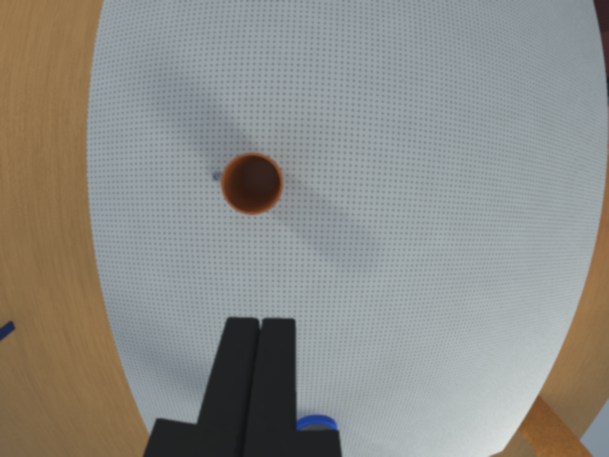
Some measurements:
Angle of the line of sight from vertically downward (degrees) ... 14
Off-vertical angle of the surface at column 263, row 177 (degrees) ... 90
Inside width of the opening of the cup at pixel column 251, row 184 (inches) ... 2.3
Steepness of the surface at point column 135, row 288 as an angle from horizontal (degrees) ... 0
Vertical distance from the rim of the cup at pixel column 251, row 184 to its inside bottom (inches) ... 3.5
